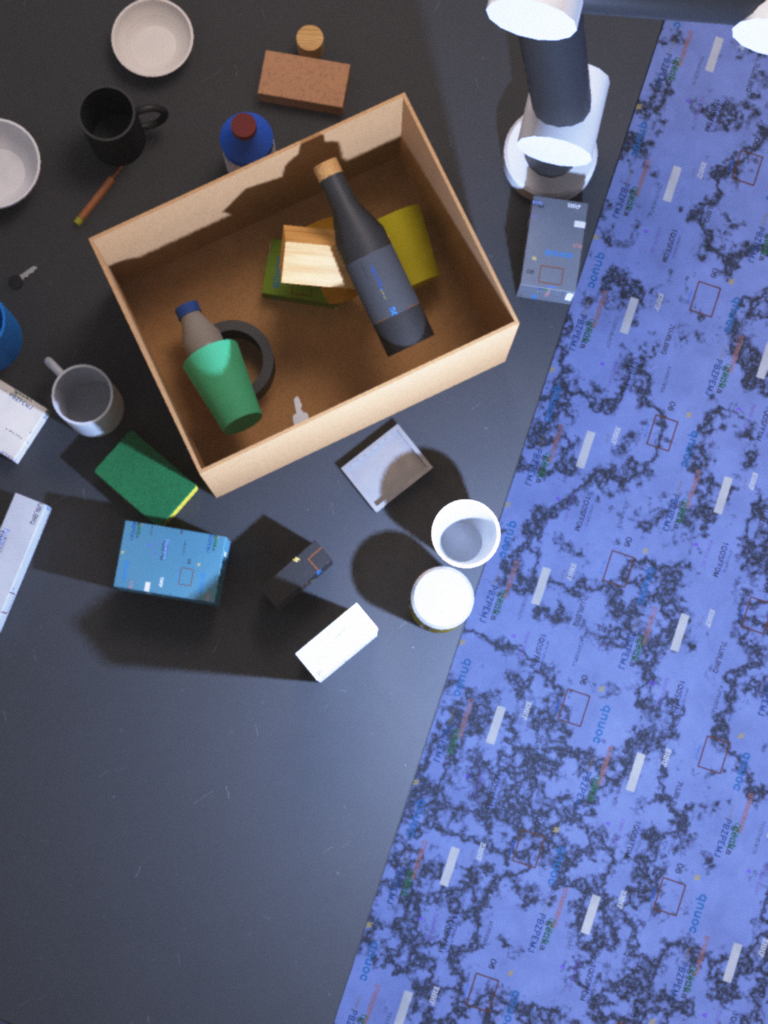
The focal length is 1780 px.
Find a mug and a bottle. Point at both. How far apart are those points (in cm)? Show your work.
Mug: pixel (86, 399), depth: about 222.5 cm
Bottle: pixel (245, 140), depth: about 212.2 cm
Gap across the image: about 36.6 cm
Depth gap = 222.5 - 212.2 = 10.3 cm
Straight-line distance = sqrt(gap across the image^2 + depth gap^2) = sqrt(36.6^2 + 10.3^2) = 38.0 cm
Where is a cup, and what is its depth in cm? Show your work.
Location: (465, 533)
Edges: (442, 510), (489, 557)
Size in pixels = sqrt((489 - 442)^2 + (557 - 510)^2) = 66 px
True size: about 8.1 cm
Distance = focal length * true size / size in pixels = 1780 * 8.1 / 66 = 218.5 cm
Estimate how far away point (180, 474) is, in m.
2.187
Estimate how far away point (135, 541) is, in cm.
213.9
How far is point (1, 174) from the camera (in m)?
2.257
